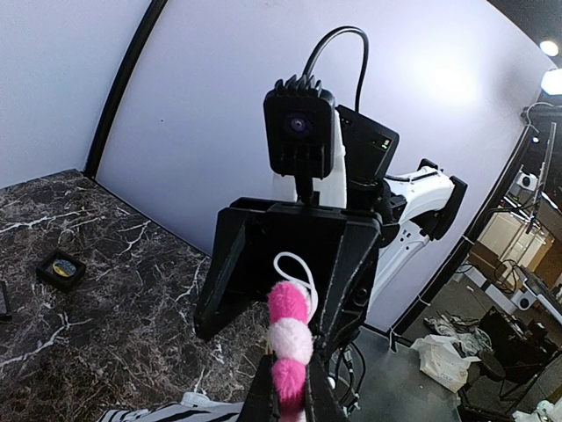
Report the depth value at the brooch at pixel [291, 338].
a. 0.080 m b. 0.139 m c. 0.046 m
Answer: a
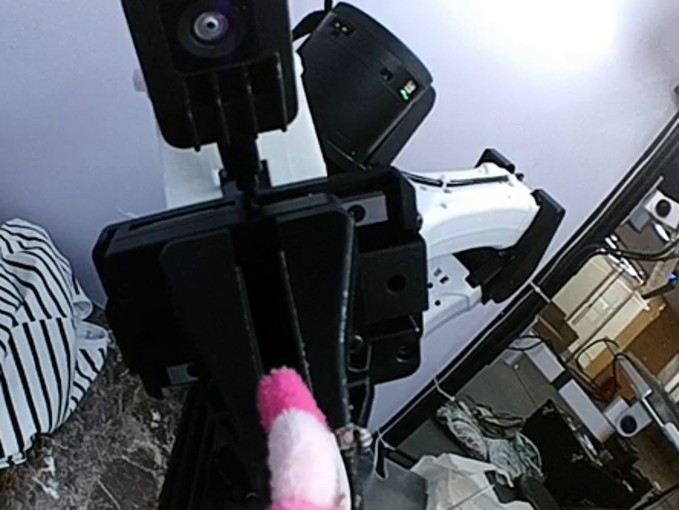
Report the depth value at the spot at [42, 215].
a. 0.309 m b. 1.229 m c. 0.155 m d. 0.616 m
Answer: d
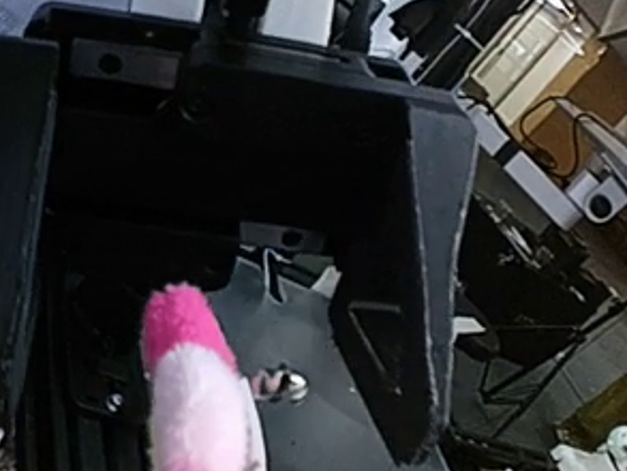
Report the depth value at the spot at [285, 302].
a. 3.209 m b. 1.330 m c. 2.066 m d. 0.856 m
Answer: d
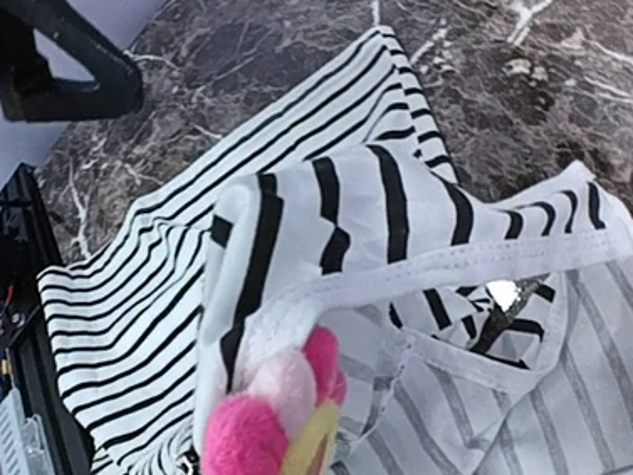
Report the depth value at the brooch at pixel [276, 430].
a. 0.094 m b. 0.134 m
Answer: a
